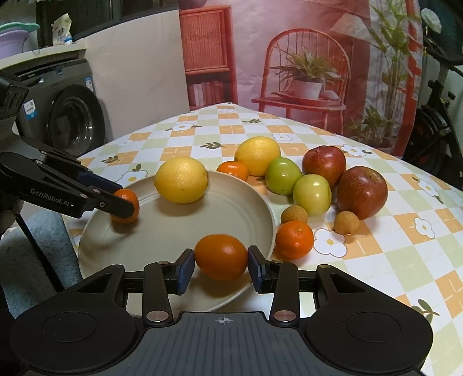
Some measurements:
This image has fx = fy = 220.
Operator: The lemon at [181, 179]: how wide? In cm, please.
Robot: 6.1 centimetres
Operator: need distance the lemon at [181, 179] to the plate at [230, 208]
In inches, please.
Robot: 2.6 inches
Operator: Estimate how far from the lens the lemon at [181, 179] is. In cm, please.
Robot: 22.6 centimetres
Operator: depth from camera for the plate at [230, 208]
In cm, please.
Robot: 24.6 centimetres
